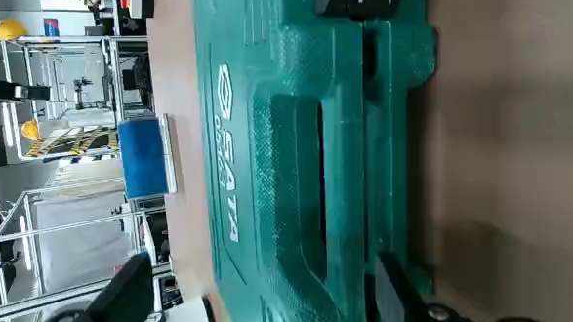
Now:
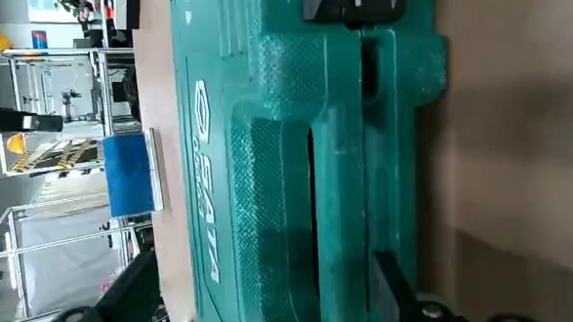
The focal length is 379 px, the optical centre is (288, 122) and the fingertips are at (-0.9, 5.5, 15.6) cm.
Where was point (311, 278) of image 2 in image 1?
[319, 232]
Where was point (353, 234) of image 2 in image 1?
[354, 191]
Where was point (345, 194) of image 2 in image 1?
[348, 157]
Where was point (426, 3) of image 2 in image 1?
out of view
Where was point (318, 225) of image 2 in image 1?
[326, 186]
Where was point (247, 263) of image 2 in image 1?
[265, 219]
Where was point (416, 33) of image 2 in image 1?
[410, 24]
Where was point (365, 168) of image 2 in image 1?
[365, 137]
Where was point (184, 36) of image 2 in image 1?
[208, 25]
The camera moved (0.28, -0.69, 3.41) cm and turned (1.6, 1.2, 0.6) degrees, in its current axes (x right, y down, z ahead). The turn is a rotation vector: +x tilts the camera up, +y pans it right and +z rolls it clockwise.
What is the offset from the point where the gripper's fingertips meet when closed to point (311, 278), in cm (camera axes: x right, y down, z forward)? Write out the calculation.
In image 1: (319, 232)
Lens distortion: small
Corrected for the turn = (319, 232) rotated by (-1.6, -1.2, -0.6) degrees = (312, 243)
Disparity in y = 243 - 278 = -35 px
Pixels from centre = 243 - 122 = 121 px
Depth = (focal length * move down - pixels from centre * move ahead) / disparity = (379 * (-0.69) - 121 * 3.41) / (-35) = (-261.51 - 412.61) / (-35) = -674.12 / (-35) = 19.3 cm
Right of the camera = (x - centre x) * depth / focal length = (311 - 288) * 19.3 / 379 = 1.2 cm
Down from the camera = (y - centre y) * depth / focal length = (278 - 122) * 19.3 / 379 = 7.9 cm
From the fingertips = (right, down, depth) - fingertips = (1.2, 7.9, 19.3) - (-0.9, 5.5, 15.6) = (2.1, 2.4, 3.7) cm
Between the fingers? no
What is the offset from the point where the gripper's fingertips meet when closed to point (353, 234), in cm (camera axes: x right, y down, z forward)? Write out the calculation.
In image 1: (354, 191)
Lens distortion: small
Corrected for the turn = (354, 191) rotated by (-1.6, -1.2, -0.6) degrees = (347, 201)
Disparity in y = 201 - 234 = -33 px
Pixels from centre = 201 - 122 = 79 px
Depth = (focal length * move down - pixels from centre * move ahead) / disparity = (379 * (-0.69) - 79 * 3.41) / (-33) = (-261.51 - 269.39) / (-33) = -530.9 / (-33) = 16.1 cm
Right of the camera = (x - centre x) * depth / focal length = (353 - 288) * 16.1 / 379 = 2.8 cm
Down from the camera = (y - centre y) * depth / focal length = (234 - 122) * 16.1 / 379 = 4.8 cm
From the fingertips = (right, down, depth) - fingertips = (2.8, 4.8, 16.1) - (-0.9, 5.5, 15.6) = (3.7, -0.7, 0.5) cm
Between the fingers? maybe
